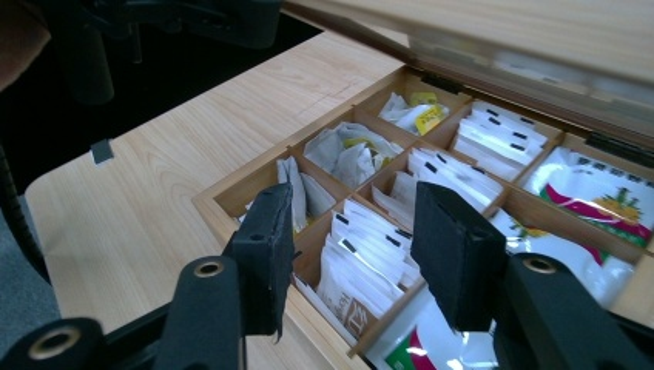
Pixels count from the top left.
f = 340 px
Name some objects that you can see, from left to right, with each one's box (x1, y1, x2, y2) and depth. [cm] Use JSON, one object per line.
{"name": "wooden compartment box", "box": [193, 60, 654, 368], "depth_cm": 23.7}
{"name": "white plastic snack bag", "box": [276, 156, 307, 233], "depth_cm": 24.4}
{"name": "white paper packet", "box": [304, 130, 344, 173], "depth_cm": 27.4}
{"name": "white paper packet", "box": [332, 143, 375, 188], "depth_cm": 24.1}
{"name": "white plastic snack bag", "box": [366, 287, 498, 370], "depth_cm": 16.2}
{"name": "white paper packet", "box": [372, 187, 415, 231], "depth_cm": 21.0}
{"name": "white plastic snack bag", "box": [490, 210, 634, 308], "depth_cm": 16.5}
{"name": "white plastic snack bag", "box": [523, 146, 654, 248], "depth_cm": 19.3}

